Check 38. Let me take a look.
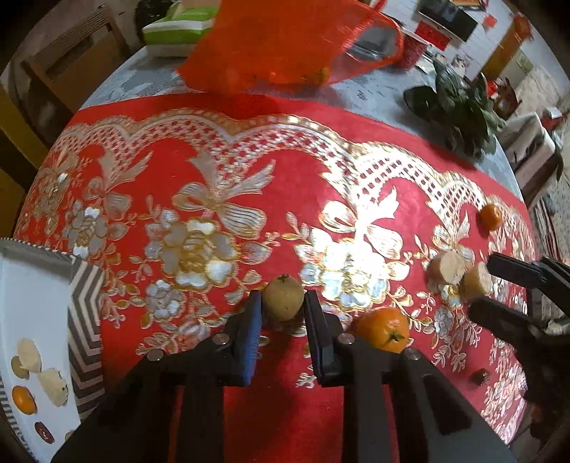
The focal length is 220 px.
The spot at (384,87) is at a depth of 25 cm.
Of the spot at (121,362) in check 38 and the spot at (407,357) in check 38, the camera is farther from the spot at (121,362) in check 38.
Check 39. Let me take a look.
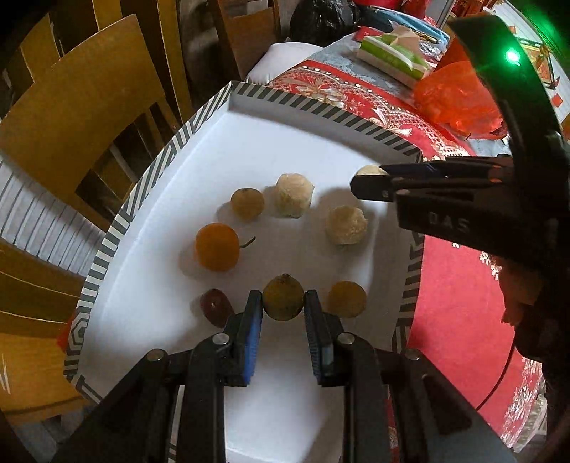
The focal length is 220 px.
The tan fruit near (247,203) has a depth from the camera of 16 cm.
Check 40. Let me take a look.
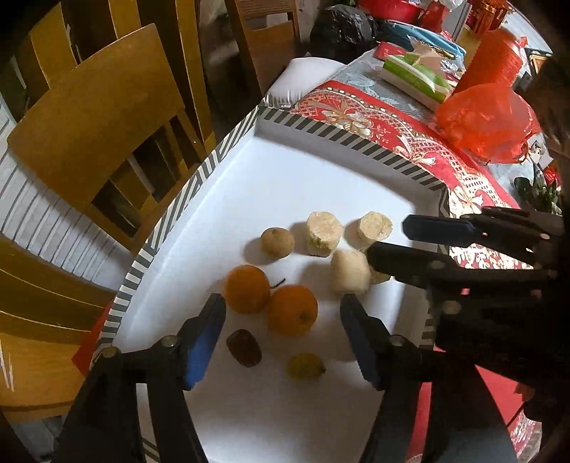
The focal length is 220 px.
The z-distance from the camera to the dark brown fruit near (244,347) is 13 cm.
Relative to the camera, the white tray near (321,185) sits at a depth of 21 cm.
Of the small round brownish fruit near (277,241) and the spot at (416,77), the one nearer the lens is the small round brownish fruit near (277,241).
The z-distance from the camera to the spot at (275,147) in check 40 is 23 cm.
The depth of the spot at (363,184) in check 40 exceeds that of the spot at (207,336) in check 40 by 13 cm.
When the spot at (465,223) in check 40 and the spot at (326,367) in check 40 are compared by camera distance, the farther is the spot at (326,367) in check 40.
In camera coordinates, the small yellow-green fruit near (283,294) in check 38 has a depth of 11 cm.
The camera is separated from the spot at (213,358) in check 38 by 7 cm.
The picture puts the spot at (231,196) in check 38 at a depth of 15 cm.
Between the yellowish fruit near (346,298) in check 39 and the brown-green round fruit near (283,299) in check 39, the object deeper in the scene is the yellowish fruit.
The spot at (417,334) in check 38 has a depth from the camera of 13 cm.
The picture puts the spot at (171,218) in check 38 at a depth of 14 cm.
